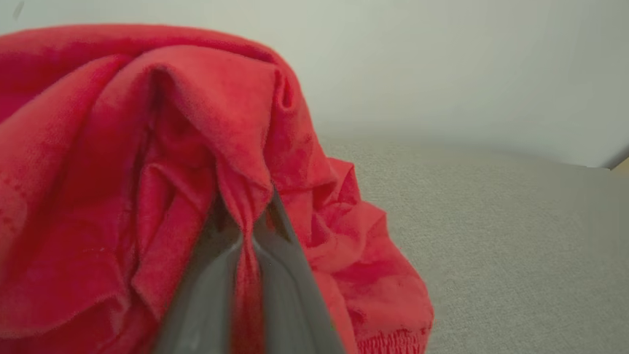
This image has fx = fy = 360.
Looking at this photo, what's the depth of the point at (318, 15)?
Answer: Maybe 38 centimetres.
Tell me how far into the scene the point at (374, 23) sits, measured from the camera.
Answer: Maybe 41 centimetres.
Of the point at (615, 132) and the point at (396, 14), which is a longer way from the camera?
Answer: The point at (615, 132) is further away.
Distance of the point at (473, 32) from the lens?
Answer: Roughly 46 centimetres from the viewpoint.
